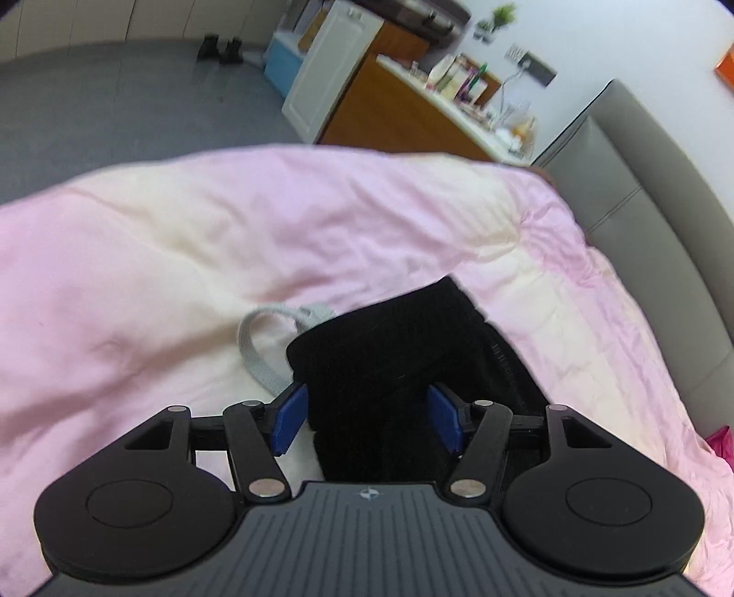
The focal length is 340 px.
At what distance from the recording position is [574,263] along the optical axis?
0.604m

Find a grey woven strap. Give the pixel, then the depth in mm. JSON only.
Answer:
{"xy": [248, 351], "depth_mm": 216}

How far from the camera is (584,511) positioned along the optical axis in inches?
1.82

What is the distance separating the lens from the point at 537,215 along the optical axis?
1.978 ft

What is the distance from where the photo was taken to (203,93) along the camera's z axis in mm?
1354

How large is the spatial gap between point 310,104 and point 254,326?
151.3cm

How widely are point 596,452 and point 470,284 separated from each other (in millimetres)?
337

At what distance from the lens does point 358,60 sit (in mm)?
1133

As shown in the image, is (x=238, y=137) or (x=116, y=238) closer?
(x=116, y=238)

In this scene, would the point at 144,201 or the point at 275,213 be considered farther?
the point at 275,213

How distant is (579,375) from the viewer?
1.364ft

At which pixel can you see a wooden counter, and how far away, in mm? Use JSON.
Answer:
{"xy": [395, 110], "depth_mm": 1106}

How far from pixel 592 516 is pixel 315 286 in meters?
0.253

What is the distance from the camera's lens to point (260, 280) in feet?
0.808

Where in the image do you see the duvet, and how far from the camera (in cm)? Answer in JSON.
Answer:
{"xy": [184, 276], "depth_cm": 20.4}

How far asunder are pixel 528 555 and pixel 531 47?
161.9 centimetres

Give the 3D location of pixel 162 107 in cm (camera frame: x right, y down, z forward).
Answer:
(-94.5, -91.5, 115.7)

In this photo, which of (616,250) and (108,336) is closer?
(108,336)

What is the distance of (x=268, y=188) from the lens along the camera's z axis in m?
0.274

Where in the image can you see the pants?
(390, 358)

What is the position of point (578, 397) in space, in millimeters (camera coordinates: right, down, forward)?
(285, 123, 387)
